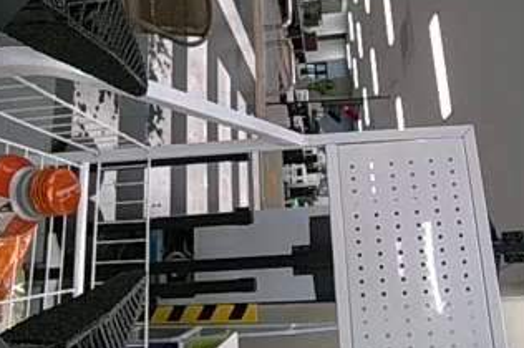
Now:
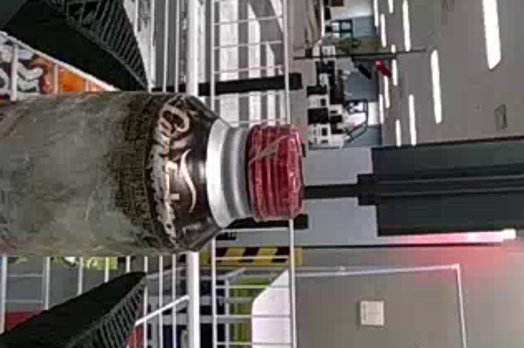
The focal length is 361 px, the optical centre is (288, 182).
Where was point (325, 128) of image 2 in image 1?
[300, 168]
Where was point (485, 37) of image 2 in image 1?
[438, 89]
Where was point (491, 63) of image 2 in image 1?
[444, 115]
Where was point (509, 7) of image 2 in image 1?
[455, 65]
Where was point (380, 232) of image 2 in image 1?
[317, 297]
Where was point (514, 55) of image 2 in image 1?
[463, 108]
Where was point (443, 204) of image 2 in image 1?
hidden
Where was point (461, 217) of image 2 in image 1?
hidden
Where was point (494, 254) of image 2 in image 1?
hidden
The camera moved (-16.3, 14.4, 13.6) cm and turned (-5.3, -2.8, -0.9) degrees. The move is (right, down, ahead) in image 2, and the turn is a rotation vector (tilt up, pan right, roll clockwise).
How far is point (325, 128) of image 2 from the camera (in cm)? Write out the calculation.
Match in image 1: (300, 168)
Lens distortion: small
Corrected for the turn = (300, 168) rotated by (5.3, 2.8, 0.9) degrees = (318, 135)
Parallax in x = 318 - 325 = -7 px, too small to triangulate
Depth ≈ 943.3 cm
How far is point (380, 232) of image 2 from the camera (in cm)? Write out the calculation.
Match in image 1: (317, 297)
Lens distortion: small
Corrected for the turn = (317, 297) rotated by (5.3, 2.8, 0.9) degrees = (332, 262)
Parallax in x = 332 - 380 = -48 px
Pixels from centre = 332 - 288 = 44 px
Depth = (focal length · move right - pixels from centre · move ahead) / parallax = (361 · (-16.3) - 44 · 13.6) / (-48) = (-5884.3 - 598.4) / (-48) = -6482.7 / (-48) = 135.1 cm
